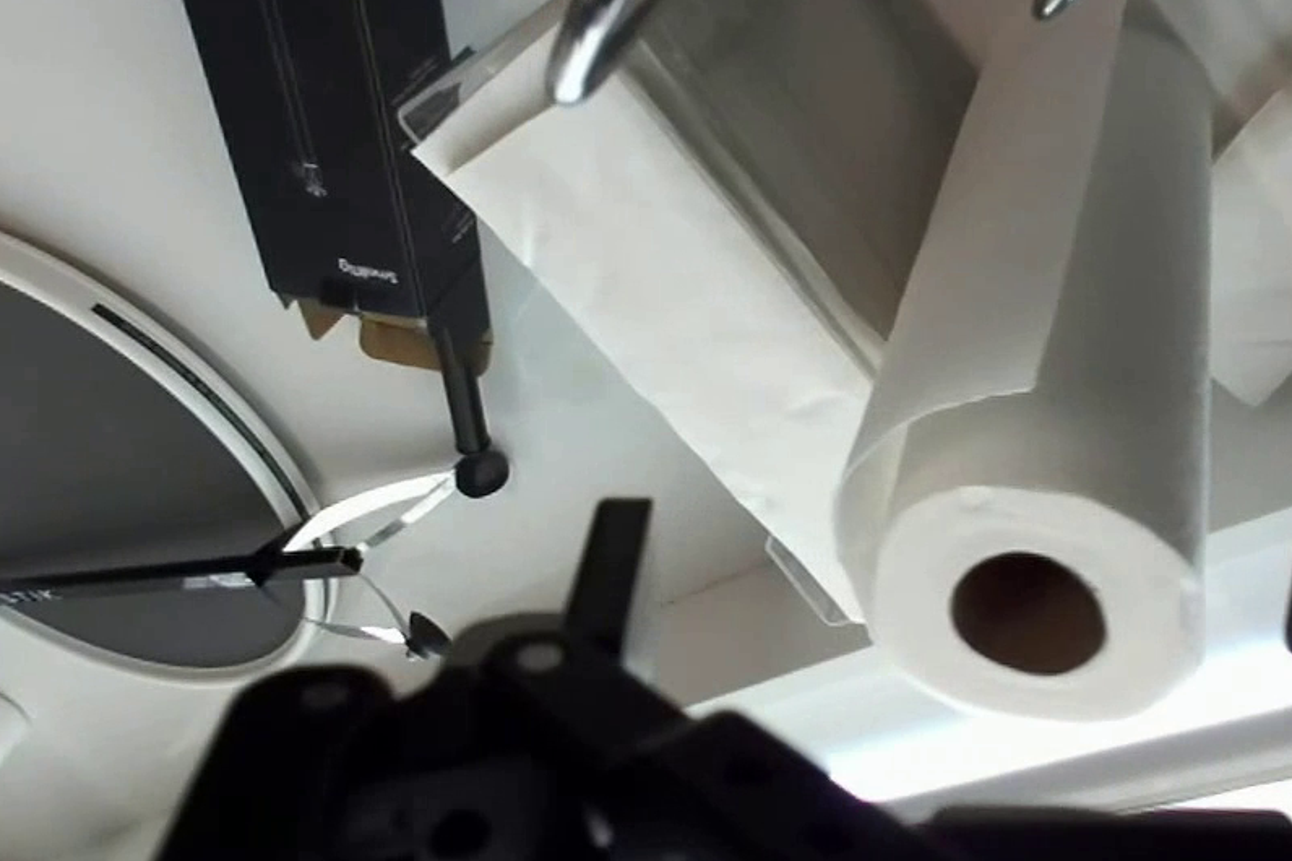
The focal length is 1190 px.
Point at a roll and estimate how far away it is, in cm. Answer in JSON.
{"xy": [1023, 486], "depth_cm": 27.6}
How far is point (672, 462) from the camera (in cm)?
72.1
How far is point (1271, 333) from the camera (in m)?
0.503
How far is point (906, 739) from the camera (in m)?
0.653
